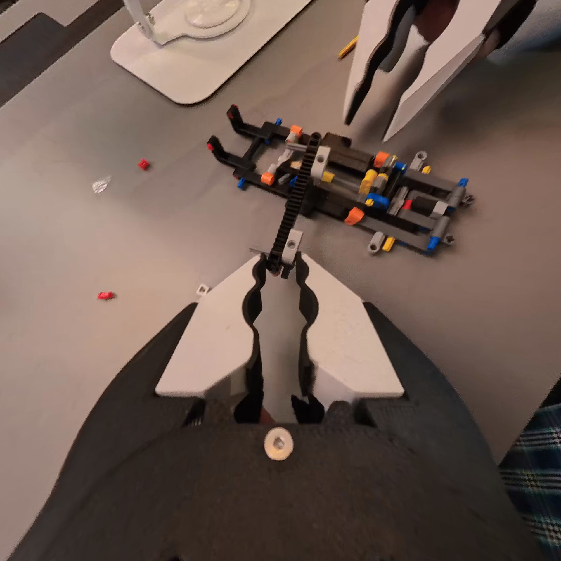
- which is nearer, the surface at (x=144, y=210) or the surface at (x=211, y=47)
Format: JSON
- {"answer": "surface at (x=144, y=210)"}
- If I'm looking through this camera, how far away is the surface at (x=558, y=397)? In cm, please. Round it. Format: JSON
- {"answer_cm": 14}
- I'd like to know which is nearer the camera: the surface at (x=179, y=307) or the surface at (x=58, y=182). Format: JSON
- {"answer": "surface at (x=179, y=307)"}
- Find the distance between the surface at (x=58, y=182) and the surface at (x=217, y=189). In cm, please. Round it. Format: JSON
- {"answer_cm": 17}
